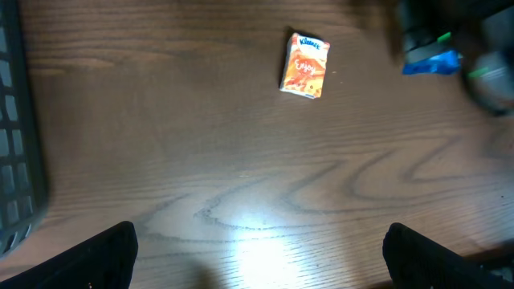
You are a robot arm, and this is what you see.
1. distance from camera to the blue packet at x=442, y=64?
30.2 centimeters
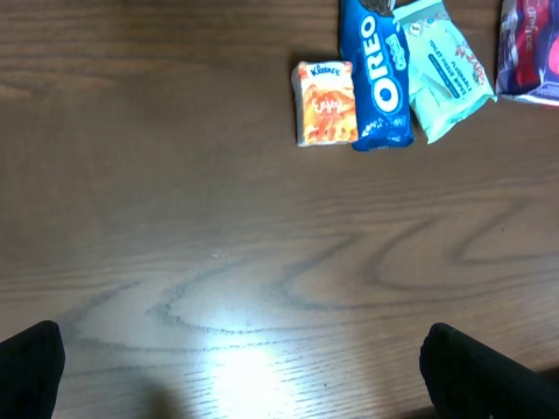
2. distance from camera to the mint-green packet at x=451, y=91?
34.8 centimeters
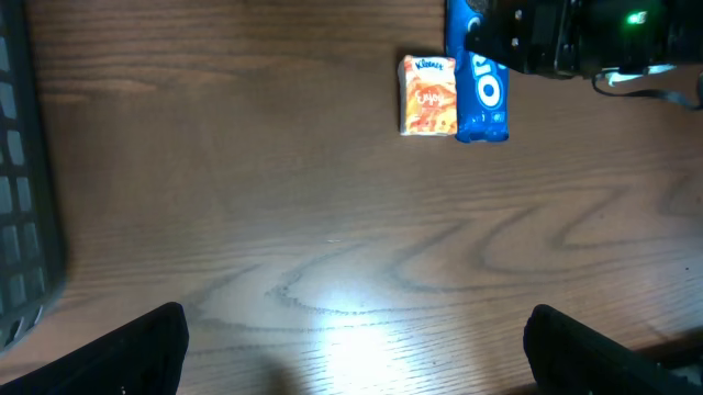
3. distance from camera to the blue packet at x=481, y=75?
34.1 centimeters
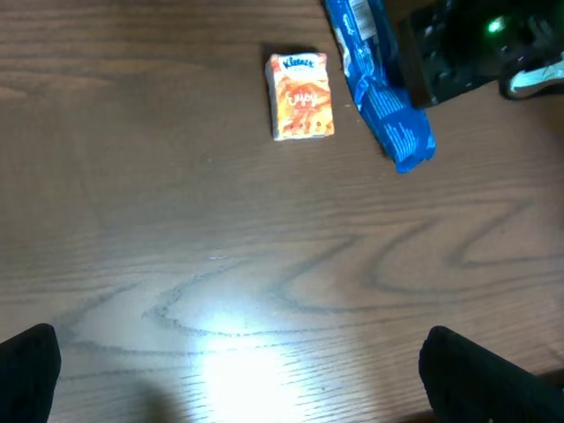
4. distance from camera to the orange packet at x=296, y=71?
33.9 centimeters
